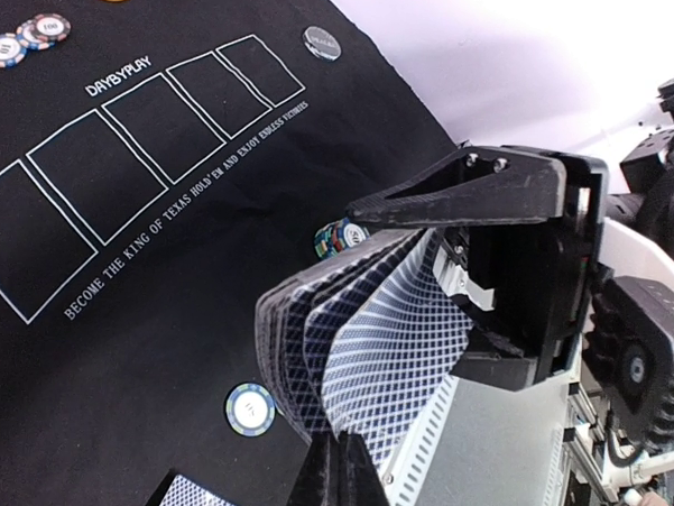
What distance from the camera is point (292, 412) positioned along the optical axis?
0.095m

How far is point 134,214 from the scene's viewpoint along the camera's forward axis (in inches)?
9.91

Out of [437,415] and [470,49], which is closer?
[437,415]

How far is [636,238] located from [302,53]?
44.8 cm

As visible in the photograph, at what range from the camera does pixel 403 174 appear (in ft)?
1.617

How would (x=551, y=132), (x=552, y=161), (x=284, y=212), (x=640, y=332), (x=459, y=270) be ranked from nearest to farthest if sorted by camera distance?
(x=640, y=332), (x=552, y=161), (x=284, y=212), (x=459, y=270), (x=551, y=132)

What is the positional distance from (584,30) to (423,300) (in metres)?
0.644

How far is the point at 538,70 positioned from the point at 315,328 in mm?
680

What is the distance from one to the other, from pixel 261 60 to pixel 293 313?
0.391 meters

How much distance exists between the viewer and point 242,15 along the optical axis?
1.320 feet

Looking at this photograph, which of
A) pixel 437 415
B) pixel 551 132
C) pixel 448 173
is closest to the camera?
pixel 448 173

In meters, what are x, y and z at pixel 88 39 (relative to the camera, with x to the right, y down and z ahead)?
(-0.226, -0.194, 0.259)

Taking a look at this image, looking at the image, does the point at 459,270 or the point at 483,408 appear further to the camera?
the point at 459,270

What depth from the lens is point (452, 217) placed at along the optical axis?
0.126 metres

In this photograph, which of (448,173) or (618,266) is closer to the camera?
(618,266)

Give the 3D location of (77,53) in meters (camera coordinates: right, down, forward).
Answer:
(-0.227, -0.175, 0.250)

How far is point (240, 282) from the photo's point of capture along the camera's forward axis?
29.2 cm

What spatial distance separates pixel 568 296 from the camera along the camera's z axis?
137mm

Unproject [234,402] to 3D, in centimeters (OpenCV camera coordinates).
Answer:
(-7.3, 10.7, 25.4)

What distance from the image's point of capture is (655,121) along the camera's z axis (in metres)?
0.327

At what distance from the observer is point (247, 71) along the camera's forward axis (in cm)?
37.5

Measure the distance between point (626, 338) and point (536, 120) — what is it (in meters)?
0.670

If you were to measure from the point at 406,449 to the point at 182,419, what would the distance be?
0.222 meters
